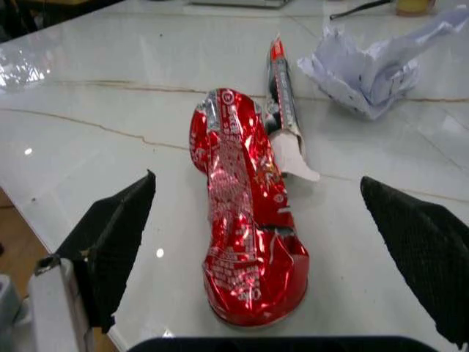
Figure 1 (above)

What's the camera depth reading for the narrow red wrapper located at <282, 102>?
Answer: 8.5 in
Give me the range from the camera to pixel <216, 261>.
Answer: 4.6 in
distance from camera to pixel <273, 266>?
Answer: 4.4 in
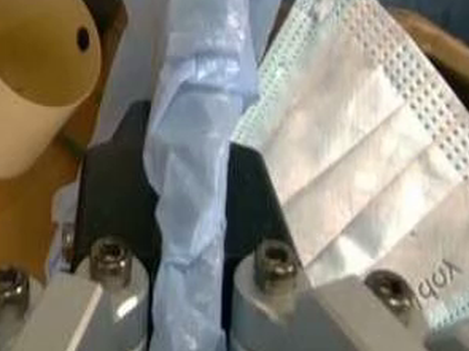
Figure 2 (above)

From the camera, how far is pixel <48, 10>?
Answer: 33.5 in
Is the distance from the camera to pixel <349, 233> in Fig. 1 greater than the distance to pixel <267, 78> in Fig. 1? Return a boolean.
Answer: False
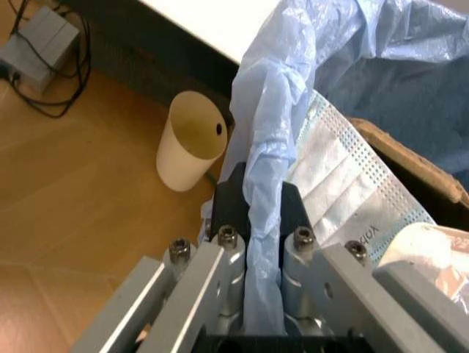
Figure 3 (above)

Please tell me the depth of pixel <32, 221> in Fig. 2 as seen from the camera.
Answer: 35.9 in
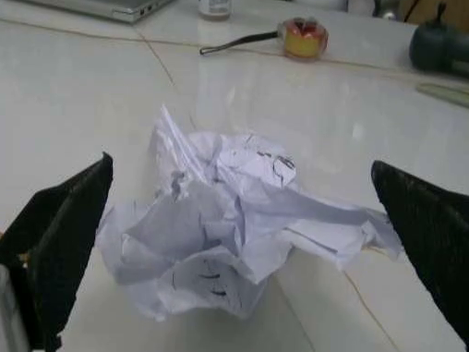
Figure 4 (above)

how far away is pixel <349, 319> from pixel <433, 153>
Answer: 6.8 in
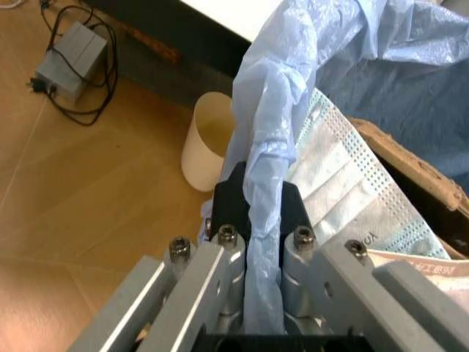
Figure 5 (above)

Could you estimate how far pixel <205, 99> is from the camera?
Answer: 32.7 in
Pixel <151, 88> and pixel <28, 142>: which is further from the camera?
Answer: Pixel <151, 88>
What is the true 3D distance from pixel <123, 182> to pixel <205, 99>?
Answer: 14.4 in
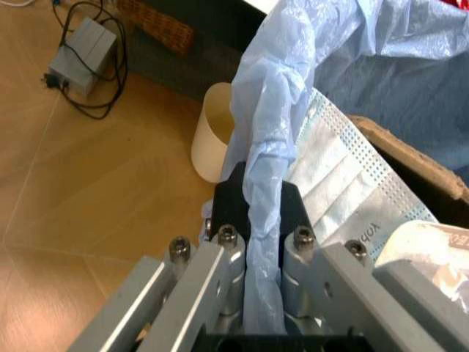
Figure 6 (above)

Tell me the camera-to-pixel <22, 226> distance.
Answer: 26.6 in
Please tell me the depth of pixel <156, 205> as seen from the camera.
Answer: 33.9 in
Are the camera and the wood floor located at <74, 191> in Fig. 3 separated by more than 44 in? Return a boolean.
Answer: False
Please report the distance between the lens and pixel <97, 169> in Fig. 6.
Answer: 32.0 in
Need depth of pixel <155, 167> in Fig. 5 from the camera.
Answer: 36.3 in
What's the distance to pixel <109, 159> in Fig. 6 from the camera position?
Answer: 33.0 in
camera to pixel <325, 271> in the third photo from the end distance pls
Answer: 7.0 in
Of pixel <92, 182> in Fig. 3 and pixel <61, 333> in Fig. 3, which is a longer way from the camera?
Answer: Pixel <92, 182> in Fig. 3
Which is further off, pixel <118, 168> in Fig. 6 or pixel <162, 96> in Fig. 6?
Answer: Pixel <162, 96> in Fig. 6
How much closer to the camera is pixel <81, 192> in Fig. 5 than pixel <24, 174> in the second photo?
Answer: 6.2 in
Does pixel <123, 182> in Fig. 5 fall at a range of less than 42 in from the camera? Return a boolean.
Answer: True
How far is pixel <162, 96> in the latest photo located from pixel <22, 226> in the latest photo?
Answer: 23.3 in
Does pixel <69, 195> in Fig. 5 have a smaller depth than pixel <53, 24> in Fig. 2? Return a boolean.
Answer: True
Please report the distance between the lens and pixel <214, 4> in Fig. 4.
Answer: 17.8 in
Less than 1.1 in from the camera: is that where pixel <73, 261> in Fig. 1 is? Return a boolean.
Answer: False
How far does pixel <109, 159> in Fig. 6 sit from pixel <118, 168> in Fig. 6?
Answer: 1.5 in
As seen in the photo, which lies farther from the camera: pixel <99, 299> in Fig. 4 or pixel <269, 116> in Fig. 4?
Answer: Pixel <269, 116> in Fig. 4
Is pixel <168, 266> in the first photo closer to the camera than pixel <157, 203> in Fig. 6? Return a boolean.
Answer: True
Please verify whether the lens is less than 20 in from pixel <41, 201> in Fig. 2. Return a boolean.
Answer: False
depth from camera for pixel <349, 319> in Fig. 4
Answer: 6.3 in
